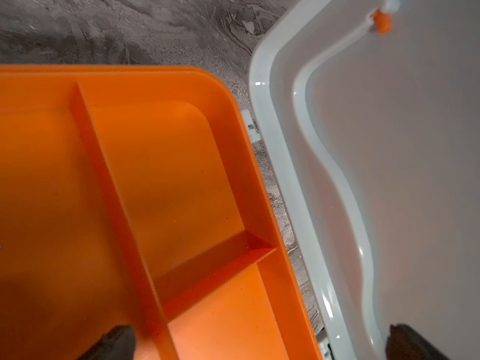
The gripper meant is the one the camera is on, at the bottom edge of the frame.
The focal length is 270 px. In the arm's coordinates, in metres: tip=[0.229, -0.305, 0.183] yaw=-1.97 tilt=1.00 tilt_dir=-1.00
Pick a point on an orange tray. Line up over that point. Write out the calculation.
Orange tray: pixel (78, 209)
Spot straight below the gripper: (126, 308)
Gap right in the picture: about -0.055 m
Gap up in the picture: about 0.050 m
Picture right, in the arm's axes = (cos(yaw), sin(yaw)) = (cos(-1.97), sin(-1.97)) = (-0.389, -0.921)
Picture up, in the arm's axes = (-sin(yaw), cos(yaw)) = (0.921, -0.389)
Move = gap right * picture right + gap up * picture up = -0.055 * (-0.389, -0.921) + 0.050 * (0.921, -0.389) = (0.067, 0.031) m
Target = tip + move = (0.229, -0.305) + (0.067, 0.031) = (0.296, -0.274) m
Distance to move = sqrt(0.067^2 + 0.031^2) = 0.074 m
Lined up before moving (within 0.02 m)? 0.074 >= 0.02, so no
